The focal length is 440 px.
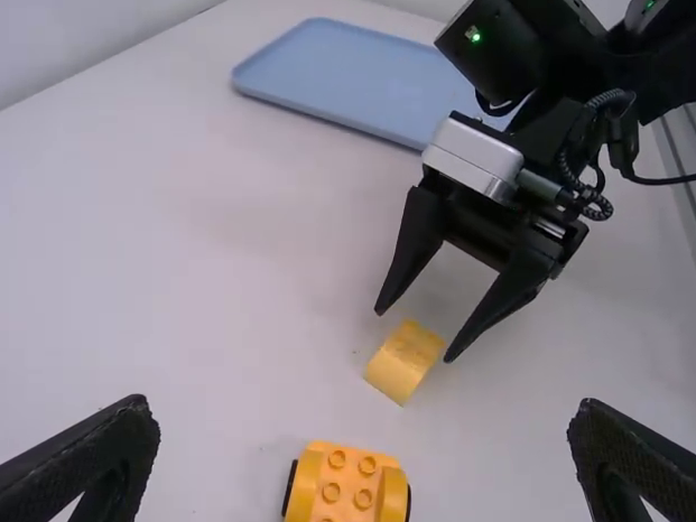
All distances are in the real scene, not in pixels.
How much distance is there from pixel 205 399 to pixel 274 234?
0.469 feet

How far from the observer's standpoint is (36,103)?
0.427 m

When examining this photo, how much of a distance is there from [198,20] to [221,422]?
576 mm

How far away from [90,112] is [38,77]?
3.42 inches

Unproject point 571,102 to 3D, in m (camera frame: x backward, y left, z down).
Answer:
(-0.186, -0.097, -0.069)

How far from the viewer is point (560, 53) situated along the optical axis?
0.810 ft

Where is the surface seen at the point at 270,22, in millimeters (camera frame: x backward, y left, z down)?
(-641, 113, -349)

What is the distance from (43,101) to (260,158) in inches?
8.79

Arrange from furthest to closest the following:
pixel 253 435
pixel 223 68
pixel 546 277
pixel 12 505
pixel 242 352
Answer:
pixel 223 68 > pixel 242 352 > pixel 253 435 > pixel 546 277 > pixel 12 505

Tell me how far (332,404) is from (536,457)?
128 mm

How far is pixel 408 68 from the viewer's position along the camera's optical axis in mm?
601

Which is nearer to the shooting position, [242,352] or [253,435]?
[253,435]

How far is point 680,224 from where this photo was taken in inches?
17.70

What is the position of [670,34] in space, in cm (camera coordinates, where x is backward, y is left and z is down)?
(-21.6, -16.3, -11.5)

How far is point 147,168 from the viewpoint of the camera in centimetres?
38.5

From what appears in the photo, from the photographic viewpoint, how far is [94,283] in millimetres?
298

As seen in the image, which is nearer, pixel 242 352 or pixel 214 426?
pixel 214 426

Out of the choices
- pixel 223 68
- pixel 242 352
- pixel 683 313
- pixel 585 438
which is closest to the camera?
pixel 585 438

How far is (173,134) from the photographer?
0.424m

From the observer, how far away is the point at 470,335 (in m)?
0.238

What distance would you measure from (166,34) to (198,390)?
0.505m

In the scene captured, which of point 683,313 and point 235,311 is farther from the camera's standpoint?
point 683,313

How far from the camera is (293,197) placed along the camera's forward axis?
0.387 meters
